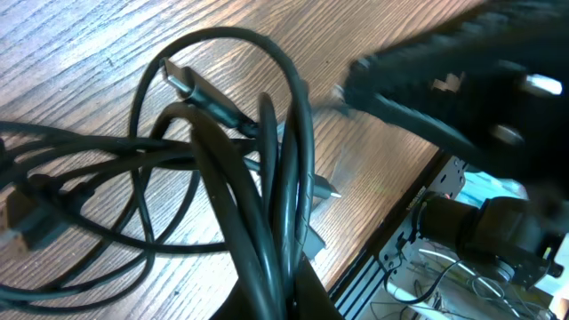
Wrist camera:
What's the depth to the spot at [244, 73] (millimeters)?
263 mm

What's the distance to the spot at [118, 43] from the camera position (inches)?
8.2 in

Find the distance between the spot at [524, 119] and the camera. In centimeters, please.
10.1 cm

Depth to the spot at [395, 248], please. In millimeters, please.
390 mm

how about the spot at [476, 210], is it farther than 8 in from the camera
Yes

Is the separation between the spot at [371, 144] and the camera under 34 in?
Yes

